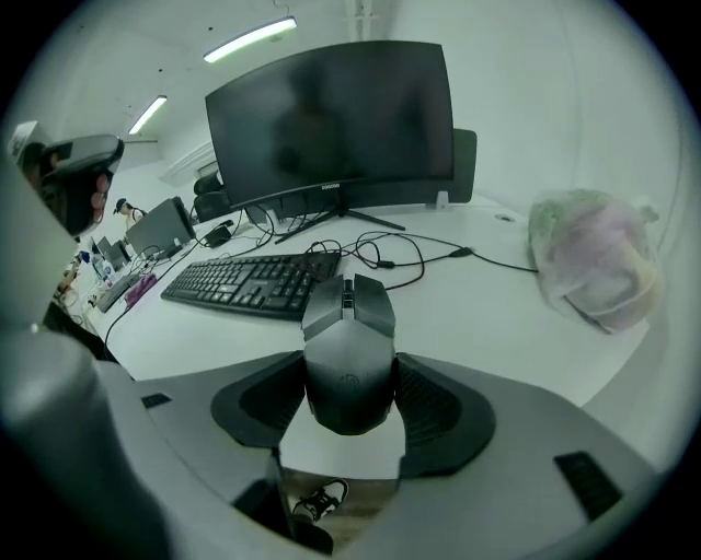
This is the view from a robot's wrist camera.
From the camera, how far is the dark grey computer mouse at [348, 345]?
3.1 inches.
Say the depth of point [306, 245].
14.8 inches.
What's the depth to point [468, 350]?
5.5 inches.
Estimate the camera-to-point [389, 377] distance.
3.1 inches.
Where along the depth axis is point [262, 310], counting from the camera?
8.0 inches.
